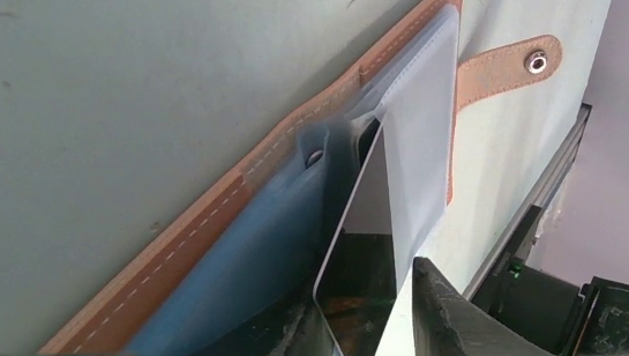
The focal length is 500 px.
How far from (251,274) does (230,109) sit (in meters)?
0.034

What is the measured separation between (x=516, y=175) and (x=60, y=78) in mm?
341

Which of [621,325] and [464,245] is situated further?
[621,325]

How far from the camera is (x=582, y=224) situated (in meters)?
0.674

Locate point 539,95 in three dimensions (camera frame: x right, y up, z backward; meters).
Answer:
(0.157, 0.058, -0.333)

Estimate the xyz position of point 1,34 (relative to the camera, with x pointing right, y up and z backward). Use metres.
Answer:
(-0.038, 0.018, -0.067)

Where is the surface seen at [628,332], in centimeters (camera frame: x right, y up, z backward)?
(22.7, -11.1, -32.7)

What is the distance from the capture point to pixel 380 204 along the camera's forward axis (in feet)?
0.442

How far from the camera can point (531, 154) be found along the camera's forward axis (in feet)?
1.236

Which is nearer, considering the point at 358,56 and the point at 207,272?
the point at 207,272

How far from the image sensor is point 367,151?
0.406 ft

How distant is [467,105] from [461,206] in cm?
7.3

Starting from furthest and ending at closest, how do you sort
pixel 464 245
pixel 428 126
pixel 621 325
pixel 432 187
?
pixel 621 325 > pixel 464 245 > pixel 432 187 > pixel 428 126

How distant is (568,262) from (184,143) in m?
0.757

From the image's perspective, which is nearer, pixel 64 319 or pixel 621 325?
pixel 64 319

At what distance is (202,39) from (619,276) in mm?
764

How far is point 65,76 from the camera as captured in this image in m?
0.075

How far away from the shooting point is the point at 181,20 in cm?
8.7

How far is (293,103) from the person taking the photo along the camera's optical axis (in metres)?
0.117

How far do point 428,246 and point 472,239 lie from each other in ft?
0.292

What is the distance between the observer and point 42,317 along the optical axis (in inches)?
3.29

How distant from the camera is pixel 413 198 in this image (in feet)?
0.540

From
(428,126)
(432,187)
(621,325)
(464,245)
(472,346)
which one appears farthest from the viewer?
(621,325)
